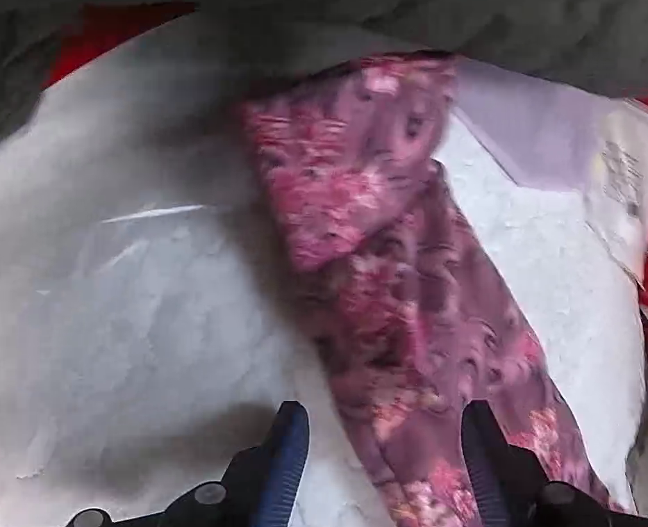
**How far away from the viewer does the spot at column 141, row 334 sit? (Unit: cm)**
approximately 11.5 centimeters

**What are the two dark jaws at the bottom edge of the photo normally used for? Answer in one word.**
Gripping

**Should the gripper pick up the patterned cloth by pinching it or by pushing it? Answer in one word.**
Pinching

**Give the depth of the surface at column 53, row 120 relative to the camera. (Unit: cm)**
approximately 11.2 centimeters

**distance from the spot at column 141, row 334 to the surface at column 121, row 142? (Unit: cm)**
approximately 6.0 centimeters

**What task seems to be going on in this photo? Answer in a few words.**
Folding or handling floral fabric

